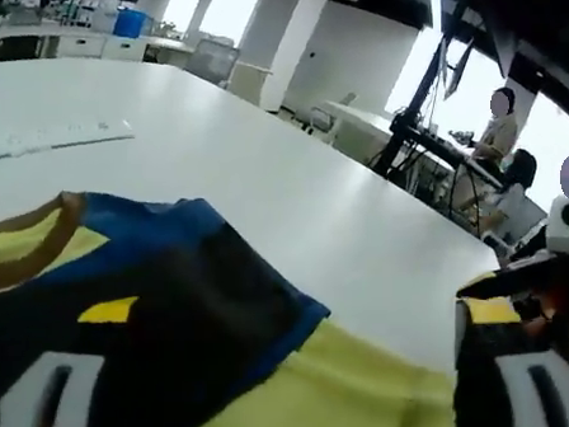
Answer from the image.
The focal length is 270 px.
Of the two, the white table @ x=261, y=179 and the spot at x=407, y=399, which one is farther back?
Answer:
The white table @ x=261, y=179.
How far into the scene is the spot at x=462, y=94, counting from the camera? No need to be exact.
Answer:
3285 mm.
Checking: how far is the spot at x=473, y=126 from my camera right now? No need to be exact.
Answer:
3353 mm.
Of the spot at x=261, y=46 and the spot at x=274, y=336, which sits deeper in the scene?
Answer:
The spot at x=261, y=46.
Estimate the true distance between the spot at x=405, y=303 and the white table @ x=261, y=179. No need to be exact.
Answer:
224 mm.
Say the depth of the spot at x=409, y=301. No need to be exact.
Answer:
235 mm.
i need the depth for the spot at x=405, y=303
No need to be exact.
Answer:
231 mm.
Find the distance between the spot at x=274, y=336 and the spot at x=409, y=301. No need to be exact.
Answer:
159 mm.
